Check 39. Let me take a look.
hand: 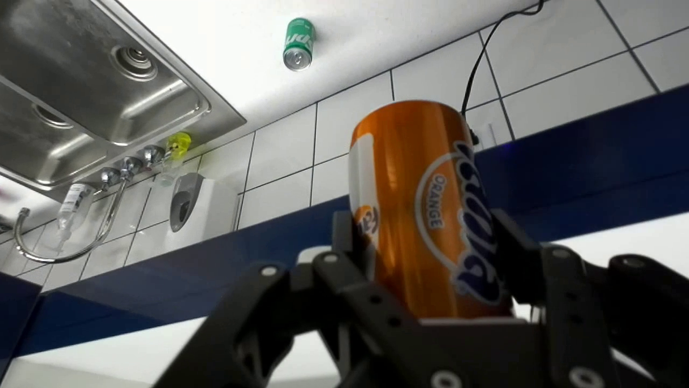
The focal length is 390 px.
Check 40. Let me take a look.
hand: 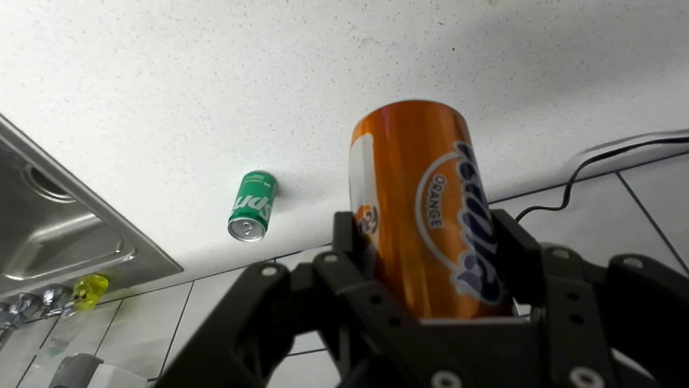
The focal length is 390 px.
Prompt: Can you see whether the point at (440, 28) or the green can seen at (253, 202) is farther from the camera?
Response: The green can seen at (253, 202) is the farther one.

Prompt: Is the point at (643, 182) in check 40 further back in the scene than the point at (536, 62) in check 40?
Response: yes

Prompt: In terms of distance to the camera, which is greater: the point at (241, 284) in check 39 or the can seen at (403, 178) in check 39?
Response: The can seen at (403, 178) in check 39 is deeper.

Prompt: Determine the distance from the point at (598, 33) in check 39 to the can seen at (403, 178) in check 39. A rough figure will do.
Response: ~70 cm

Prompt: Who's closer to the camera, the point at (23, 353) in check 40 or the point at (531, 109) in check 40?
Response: the point at (531, 109) in check 40

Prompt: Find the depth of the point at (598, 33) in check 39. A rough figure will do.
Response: Roughly 66 cm from the viewpoint.

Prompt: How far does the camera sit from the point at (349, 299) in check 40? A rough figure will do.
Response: That's 10 cm.

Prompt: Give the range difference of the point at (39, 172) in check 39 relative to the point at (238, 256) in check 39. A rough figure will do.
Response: 95 cm more distance.

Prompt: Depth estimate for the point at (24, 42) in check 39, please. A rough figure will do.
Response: Maybe 95 cm.

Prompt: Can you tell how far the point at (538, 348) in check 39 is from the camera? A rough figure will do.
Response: 9 cm.

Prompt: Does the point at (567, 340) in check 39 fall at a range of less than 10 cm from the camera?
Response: yes

